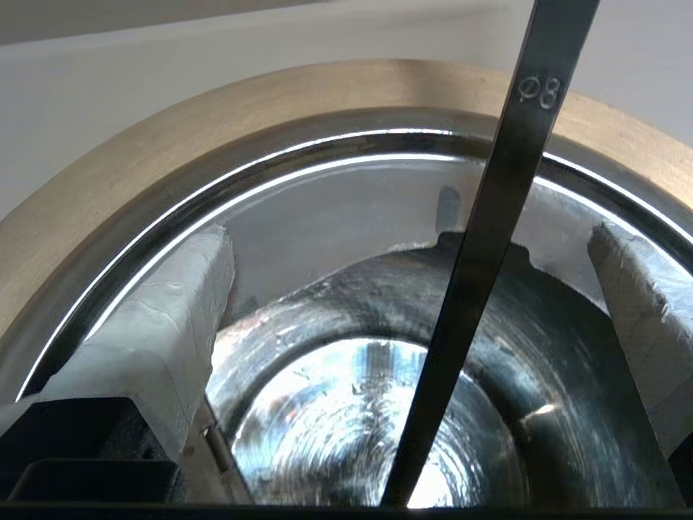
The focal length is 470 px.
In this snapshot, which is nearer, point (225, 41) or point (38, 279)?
point (38, 279)

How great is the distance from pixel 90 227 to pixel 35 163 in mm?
47

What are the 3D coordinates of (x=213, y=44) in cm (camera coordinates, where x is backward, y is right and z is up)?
(-21.0, -5.8, 9.5)

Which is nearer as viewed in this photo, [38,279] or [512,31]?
[38,279]

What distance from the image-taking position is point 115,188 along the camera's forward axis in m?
0.163

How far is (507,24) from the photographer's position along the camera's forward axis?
0.227 meters

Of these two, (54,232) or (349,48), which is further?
(349,48)

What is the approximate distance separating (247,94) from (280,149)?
3.2 cm

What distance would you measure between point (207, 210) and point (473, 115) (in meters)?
0.106

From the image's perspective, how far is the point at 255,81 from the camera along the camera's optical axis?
19.1 cm

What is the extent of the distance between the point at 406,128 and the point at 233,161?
6.5cm

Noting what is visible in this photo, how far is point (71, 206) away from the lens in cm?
15.9

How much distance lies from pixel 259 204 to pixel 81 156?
0.065 meters

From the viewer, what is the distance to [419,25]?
0.735ft

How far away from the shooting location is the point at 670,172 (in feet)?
0.553

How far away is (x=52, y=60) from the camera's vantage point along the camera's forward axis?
0.202 meters

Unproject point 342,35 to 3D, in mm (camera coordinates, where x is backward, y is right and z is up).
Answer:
(-220, -1, 104)

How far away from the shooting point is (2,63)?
20.0cm

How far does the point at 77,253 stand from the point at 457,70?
157 millimetres

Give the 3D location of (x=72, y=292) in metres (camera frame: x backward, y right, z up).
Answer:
(-0.144, -0.082, -0.010)

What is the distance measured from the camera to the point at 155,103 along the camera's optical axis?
7.69 inches
